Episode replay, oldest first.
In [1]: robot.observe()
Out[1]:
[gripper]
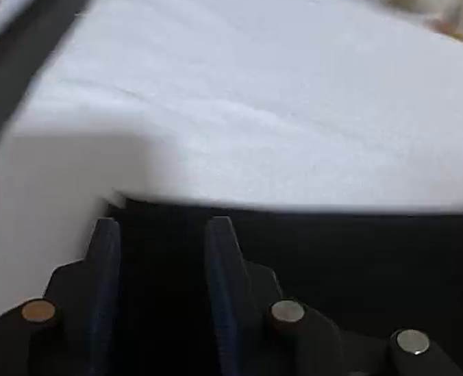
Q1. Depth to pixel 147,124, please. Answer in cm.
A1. 21.8

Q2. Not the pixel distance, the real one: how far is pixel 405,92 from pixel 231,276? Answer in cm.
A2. 26.1

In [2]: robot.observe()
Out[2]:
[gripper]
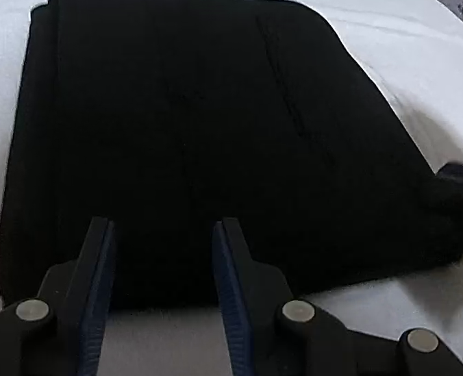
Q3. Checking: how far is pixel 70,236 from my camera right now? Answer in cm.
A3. 15.0

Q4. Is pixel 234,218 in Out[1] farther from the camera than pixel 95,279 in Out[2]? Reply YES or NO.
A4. YES.

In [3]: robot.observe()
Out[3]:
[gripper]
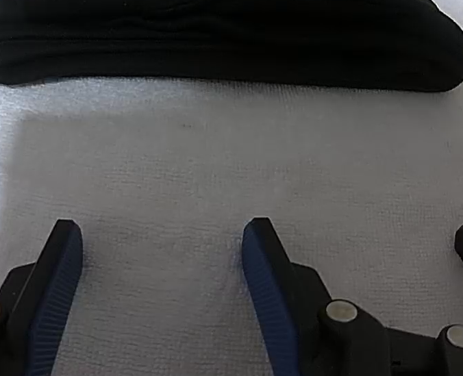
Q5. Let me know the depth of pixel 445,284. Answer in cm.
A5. 12.9

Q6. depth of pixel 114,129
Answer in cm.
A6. 14.4

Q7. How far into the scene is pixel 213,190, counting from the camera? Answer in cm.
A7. 13.7

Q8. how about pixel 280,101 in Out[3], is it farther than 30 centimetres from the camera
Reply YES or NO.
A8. NO.

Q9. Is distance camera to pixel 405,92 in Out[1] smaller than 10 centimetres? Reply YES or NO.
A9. NO.

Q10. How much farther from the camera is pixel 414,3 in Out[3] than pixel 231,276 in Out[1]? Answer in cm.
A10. 4.9

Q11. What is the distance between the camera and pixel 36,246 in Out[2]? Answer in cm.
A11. 14.6

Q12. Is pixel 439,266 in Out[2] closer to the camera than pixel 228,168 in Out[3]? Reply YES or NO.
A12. NO.

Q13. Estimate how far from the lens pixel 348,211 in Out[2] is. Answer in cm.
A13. 18.8

